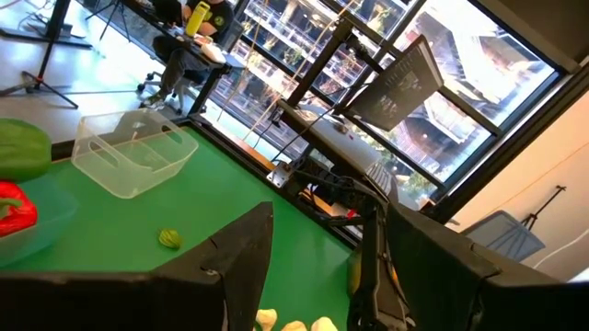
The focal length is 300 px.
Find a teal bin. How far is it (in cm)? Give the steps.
Position in the image: (56, 203)
Endpoints: (27, 256), (54, 179)
Apparent size = sqrt((54 - 27)^2 + (256 - 179)^2) = 82 px
Actual size ≈ 9.2 cm
Distance from the camera = focal length * actual size / apparent size = 300 * 9.2 / 82 = 33.7 cm
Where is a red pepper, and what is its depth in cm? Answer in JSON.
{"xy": [17, 207], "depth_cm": 31.2}
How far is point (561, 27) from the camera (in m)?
2.92
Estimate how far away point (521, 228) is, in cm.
250.5
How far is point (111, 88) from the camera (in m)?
2.52
